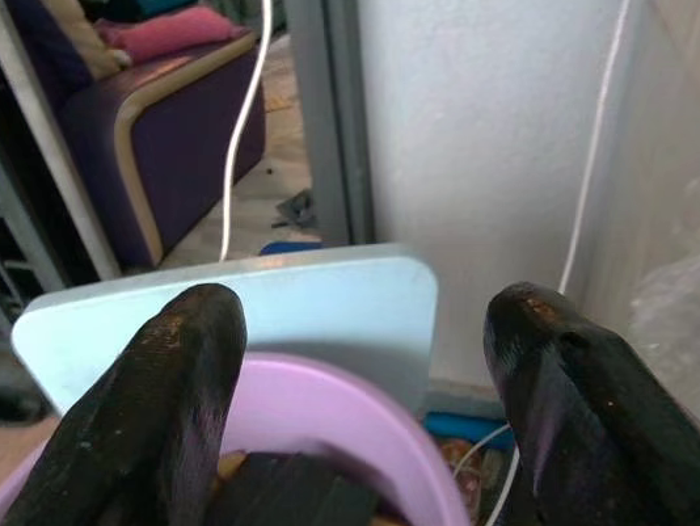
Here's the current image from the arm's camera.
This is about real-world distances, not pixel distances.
Q: distance between the point at 452,440 and the point at 11,74?
100.7 centimetres

How far is the point at 632,424 from the point at 266,428?
38.6 centimetres

The point at 396,141 further away than the point at 11,74? (yes/no)
no

Please report the distance between the lens and the point at 452,440.
89.9 centimetres

